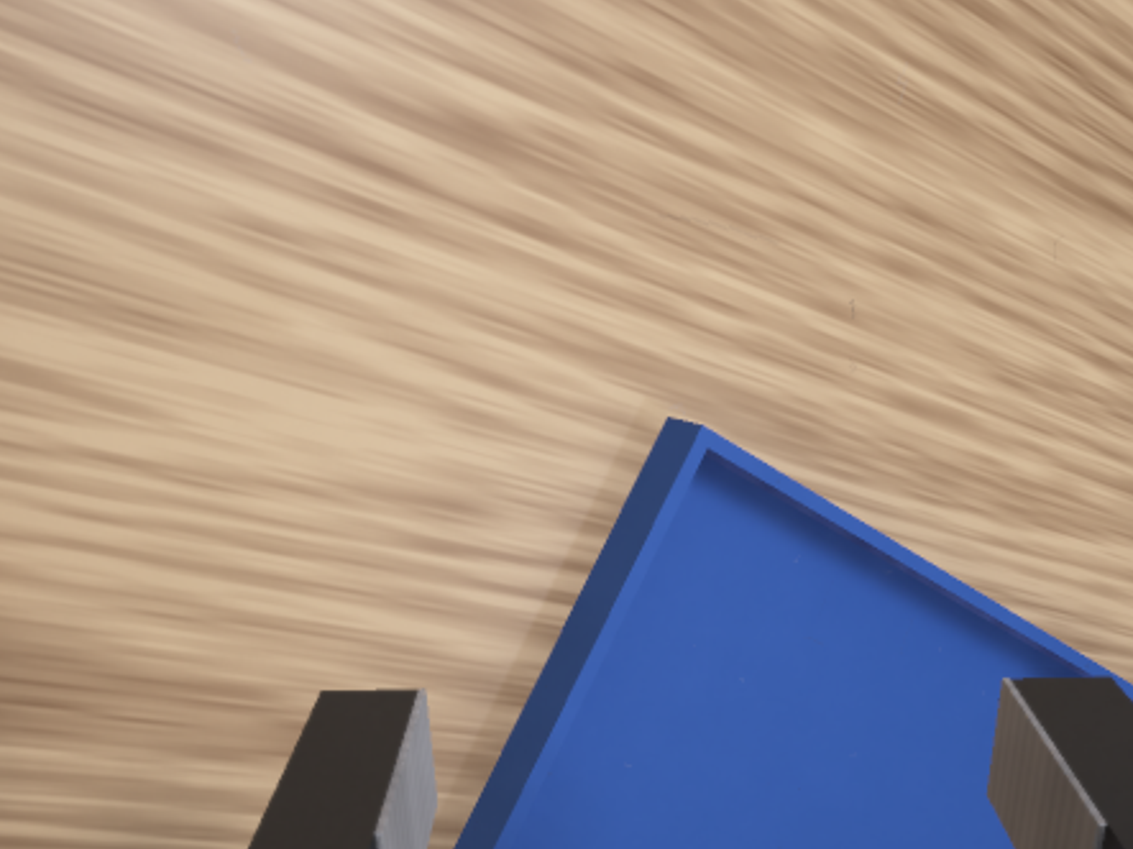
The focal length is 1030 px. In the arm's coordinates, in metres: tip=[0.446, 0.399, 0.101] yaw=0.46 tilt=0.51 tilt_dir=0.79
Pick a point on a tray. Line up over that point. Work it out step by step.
Tray: pixel (745, 827)
Spot straight below the gripper: (412, 526)
Gap right in the image ≈ 0.083 m
Gap up in the image ≈ -0.092 m
Image right, in the arm's axes = (cos(yaw), sin(yaw)) = (cos(0.46), sin(0.46)) = (0.896, 0.444)
Image up, in the arm's axes = (-sin(yaw), cos(yaw)) = (-0.444, 0.896)
Move = gap right · image right + gap up · image up = 0.083 · (0.896, 0.444) + (-0.092) · (-0.444, 0.896) = (0.115, -0.046) m
New position = tip + move = (0.446, 0.399) + (0.115, -0.046) = (0.561, 0.353) m
Length of the move = √(0.115² + (-0.046)²) = 0.124 m
Already lined up (within 0.02 m)? 0.124 ≥ 0.02, so no
